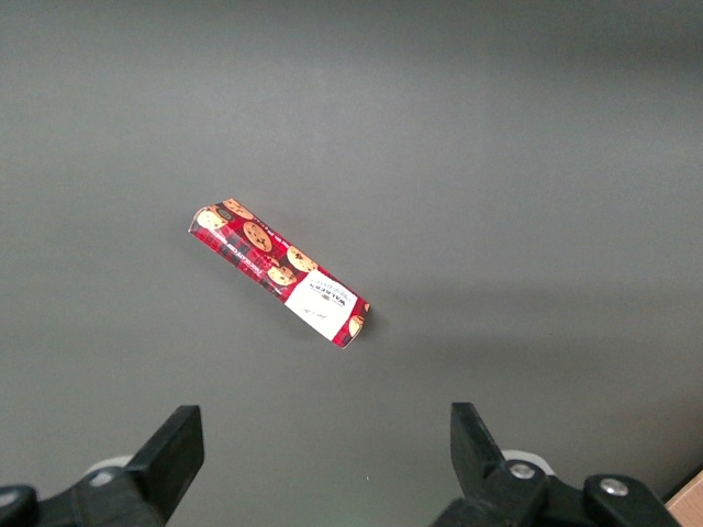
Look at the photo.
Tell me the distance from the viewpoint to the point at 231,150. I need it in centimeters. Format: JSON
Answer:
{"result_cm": 53.6}
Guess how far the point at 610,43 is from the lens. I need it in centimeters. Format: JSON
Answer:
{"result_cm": 50.7}
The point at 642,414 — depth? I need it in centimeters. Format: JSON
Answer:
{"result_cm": 61.7}
